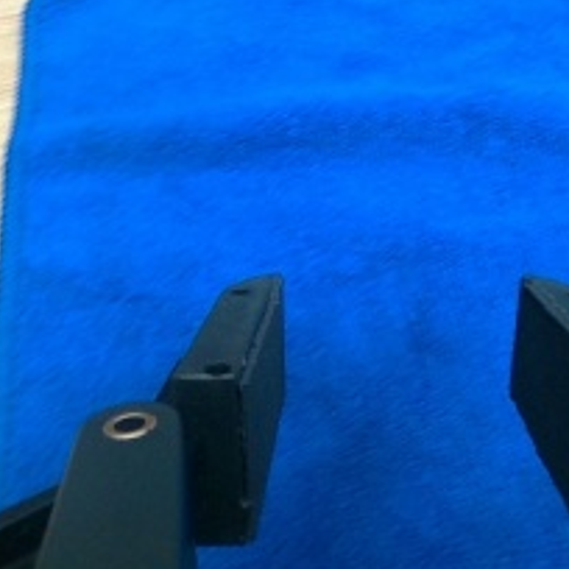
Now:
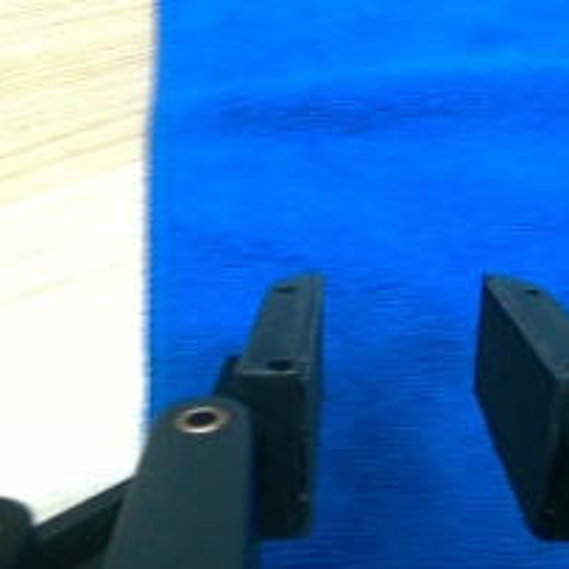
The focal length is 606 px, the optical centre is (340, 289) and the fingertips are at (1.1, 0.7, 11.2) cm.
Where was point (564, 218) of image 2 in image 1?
[416, 247]
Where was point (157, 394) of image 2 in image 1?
out of view
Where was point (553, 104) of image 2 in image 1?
[411, 132]
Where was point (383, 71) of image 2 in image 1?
[248, 101]
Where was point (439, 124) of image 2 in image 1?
[299, 154]
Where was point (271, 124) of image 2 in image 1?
[131, 157]
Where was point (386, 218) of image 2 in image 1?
[240, 252]
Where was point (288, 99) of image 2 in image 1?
[148, 130]
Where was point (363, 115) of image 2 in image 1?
[225, 147]
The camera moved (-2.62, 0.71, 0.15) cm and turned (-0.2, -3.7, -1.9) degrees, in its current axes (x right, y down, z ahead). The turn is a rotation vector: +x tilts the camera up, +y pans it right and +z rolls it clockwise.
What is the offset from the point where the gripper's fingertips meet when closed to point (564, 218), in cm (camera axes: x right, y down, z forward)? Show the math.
Match in image 1: (416, 247)
Lens distortion: small
Corrected for the turn = (416, 247) rotated by (0.2, 3.7, 1.9) degrees = (458, 248)
Parallax in x = 458 - 564 = -106 px
Pixels from centre = 458 - 340 = 118 px
Depth = (focal length * move right - pixels from centre * move ahead) / parallax = (606 * (-2.62) - 118 * 0.15) / (-106) = (-1587.72 - 17.7) / (-106) = -1605.42 / (-106) = 15.1 cm
Right of the camera = (x - centre x) * depth / focal length = (564 - 340) * 15.1 / 606 = 5.6 cm
Down from the camera = (y - centre y) * depth / focal length = (218 - 289) * 15.1 / 606 = -1.8 cm
Offset = (right, down, depth) - fingertips = (5.6, -1.8, 15.1) - (1.1, 0.7, 11.2) = (4.5, -2.5, 3.9) cm
Between the fingers? no
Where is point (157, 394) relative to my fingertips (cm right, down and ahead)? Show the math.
Match in image 1: out of view, so can't triangulate
Depth ≈ 12.7 cm
Right of the camera = (x - centre x) * depth / focal length = (157 - 340) * 12.7 / 606 = -3.8 cm
Down from the camera = (y - centre y) * depth / focal length = (394 - 289) * 12.7 / 606 = 2.2 cm
Offset = (right, down, depth) - fingertips = (-3.8, 2.2, 12.7) - (1.1, 0.7, 11.2) = (-4.9, 1.5, 1.5) cm
Between the fingers? no
